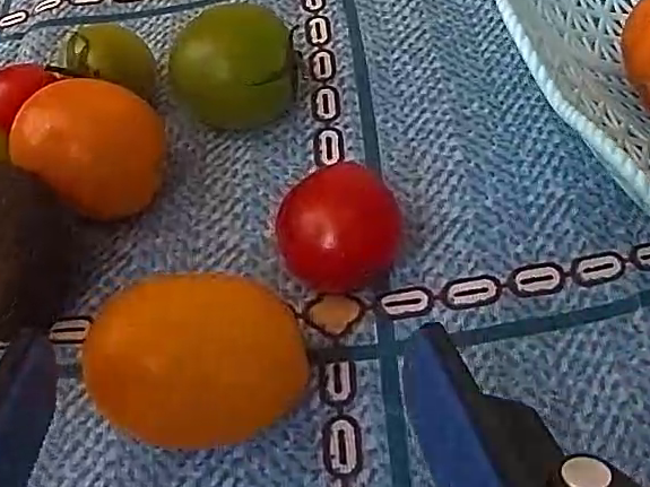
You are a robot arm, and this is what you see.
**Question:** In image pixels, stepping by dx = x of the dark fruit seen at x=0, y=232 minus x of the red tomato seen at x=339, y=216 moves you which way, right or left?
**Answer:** Left.

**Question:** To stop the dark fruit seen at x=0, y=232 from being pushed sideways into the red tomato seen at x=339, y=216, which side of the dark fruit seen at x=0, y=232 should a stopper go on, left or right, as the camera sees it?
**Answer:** Right.

